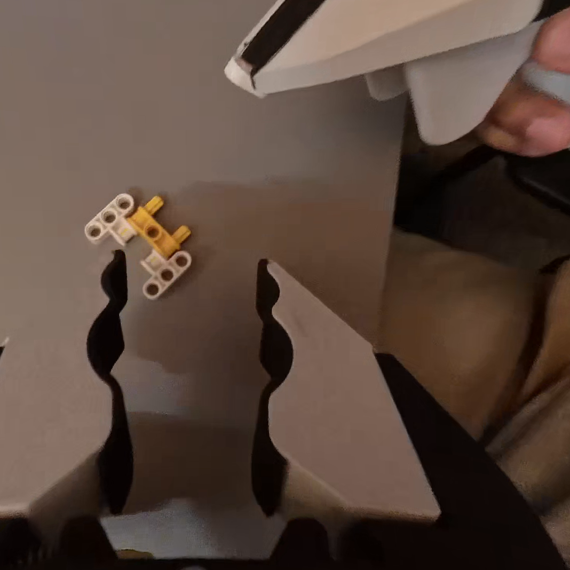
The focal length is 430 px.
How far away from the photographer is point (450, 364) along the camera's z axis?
0.286 metres

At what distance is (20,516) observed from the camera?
54 millimetres

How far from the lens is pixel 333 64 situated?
0.114m

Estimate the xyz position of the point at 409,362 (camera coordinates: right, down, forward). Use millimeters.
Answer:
(71, 48, 280)

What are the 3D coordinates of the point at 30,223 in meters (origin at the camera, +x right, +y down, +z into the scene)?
(-0.102, -0.024, 0.156)

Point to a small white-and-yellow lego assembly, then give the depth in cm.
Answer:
[152,230], 16.7 cm

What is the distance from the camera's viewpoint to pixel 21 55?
0.538 ft

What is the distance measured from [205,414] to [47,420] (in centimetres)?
10.1

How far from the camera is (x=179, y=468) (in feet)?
0.524

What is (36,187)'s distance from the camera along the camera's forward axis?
0.159 metres

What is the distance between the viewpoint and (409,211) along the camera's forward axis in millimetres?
904

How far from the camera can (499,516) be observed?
0.068 metres
